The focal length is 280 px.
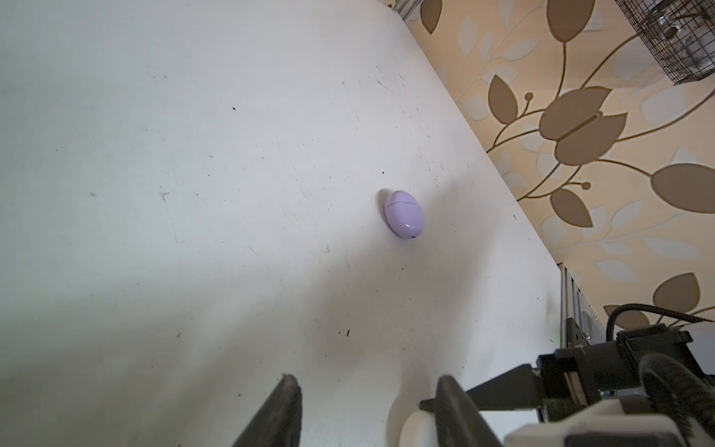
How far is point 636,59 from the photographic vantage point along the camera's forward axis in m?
0.527

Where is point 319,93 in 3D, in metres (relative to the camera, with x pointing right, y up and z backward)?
(-0.040, 0.131, -0.310)

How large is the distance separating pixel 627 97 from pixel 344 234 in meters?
0.682

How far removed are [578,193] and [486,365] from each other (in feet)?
1.805

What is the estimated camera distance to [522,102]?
0.650 metres

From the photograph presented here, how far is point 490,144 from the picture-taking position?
2.332 ft

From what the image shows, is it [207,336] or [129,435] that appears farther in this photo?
[207,336]

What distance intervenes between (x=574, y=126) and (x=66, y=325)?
80.9 centimetres

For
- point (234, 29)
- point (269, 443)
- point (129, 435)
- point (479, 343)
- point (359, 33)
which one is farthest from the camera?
point (359, 33)

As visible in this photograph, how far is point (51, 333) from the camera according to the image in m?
0.114

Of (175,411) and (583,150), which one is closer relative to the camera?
(175,411)

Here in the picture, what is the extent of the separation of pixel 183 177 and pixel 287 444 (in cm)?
15.2

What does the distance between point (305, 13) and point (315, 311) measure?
36.4 cm

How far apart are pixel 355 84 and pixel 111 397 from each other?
1.201 feet

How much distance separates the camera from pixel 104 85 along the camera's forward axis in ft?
0.558

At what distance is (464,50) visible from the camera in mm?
693

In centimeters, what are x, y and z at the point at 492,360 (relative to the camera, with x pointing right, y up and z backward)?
(14.8, -14.0, -29.6)

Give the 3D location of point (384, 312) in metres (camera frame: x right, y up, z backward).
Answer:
(0.023, -0.068, -0.228)

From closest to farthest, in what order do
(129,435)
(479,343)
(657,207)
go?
(129,435) → (479,343) → (657,207)

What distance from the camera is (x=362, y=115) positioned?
0.352 metres

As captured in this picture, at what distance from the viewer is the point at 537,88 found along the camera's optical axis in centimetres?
62.7

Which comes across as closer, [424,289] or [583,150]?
[424,289]

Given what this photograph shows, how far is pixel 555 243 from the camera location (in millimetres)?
682
